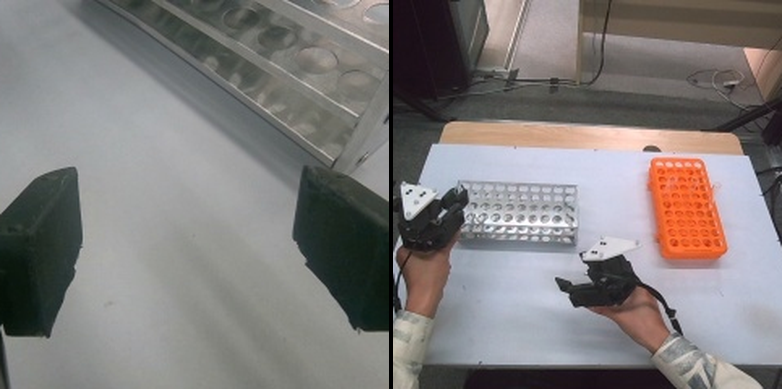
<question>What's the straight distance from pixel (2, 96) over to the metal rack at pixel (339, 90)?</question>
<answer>Best guess: 7.9 inches.</answer>
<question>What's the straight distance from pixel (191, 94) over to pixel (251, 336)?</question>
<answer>Best guess: 5.5 inches.</answer>
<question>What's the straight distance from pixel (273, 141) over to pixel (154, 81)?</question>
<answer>Best guess: 3.3 inches.</answer>
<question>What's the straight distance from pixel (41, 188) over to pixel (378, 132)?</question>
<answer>Best guess: 5.6 inches.</answer>
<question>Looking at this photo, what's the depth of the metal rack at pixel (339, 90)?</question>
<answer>I'd estimate 6.1 inches.</answer>
